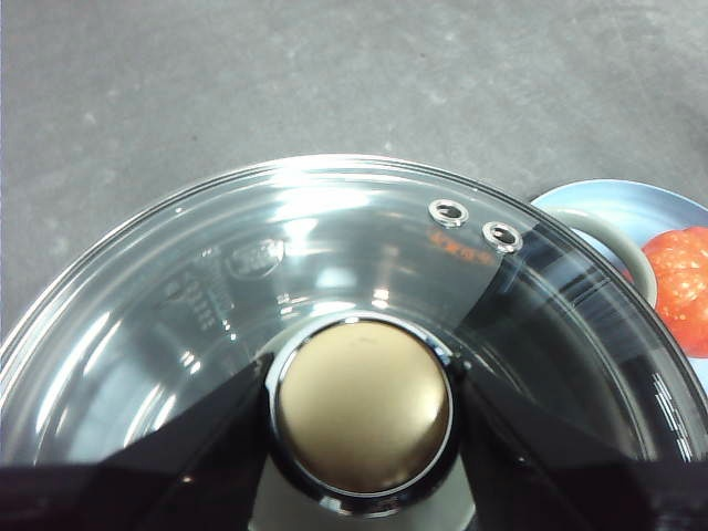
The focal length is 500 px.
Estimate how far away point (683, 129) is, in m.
0.455
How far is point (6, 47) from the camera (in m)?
0.454
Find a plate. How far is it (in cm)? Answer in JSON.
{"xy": [647, 210], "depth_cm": 39.2}
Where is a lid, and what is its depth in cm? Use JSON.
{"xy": [271, 249], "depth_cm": 21.9}
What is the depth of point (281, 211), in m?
0.216
